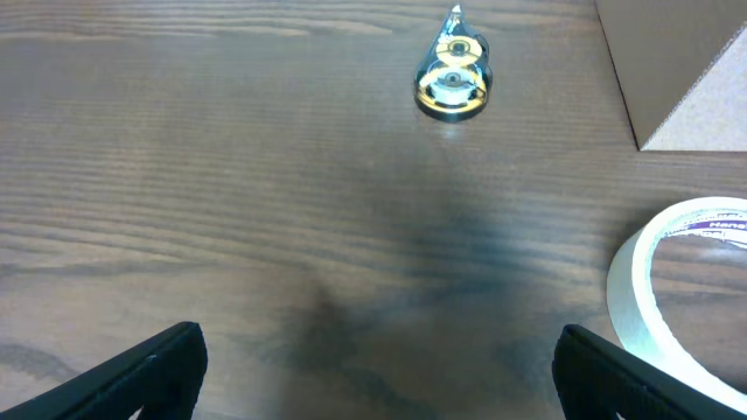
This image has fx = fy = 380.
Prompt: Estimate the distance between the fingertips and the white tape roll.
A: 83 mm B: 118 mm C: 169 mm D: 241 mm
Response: C: 169 mm

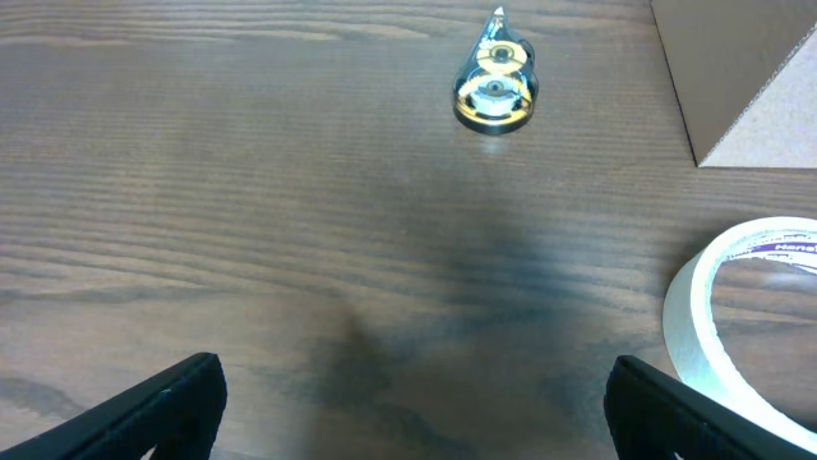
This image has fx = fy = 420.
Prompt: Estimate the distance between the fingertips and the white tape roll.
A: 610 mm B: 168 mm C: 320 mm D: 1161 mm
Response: B: 168 mm

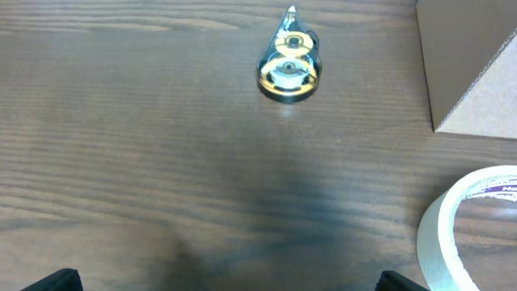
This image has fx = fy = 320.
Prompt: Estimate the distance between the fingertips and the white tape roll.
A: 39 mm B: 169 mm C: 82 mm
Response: B: 169 mm

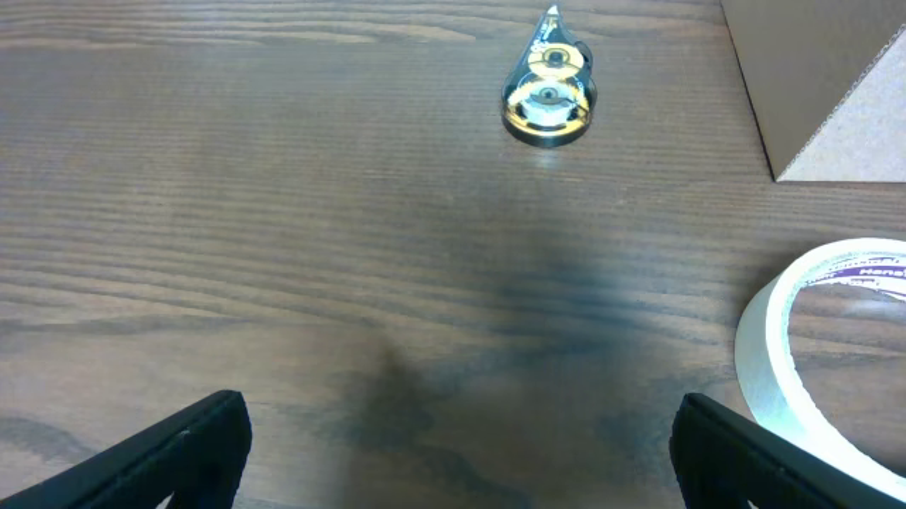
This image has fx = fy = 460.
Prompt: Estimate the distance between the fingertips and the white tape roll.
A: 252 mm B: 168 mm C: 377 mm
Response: B: 168 mm

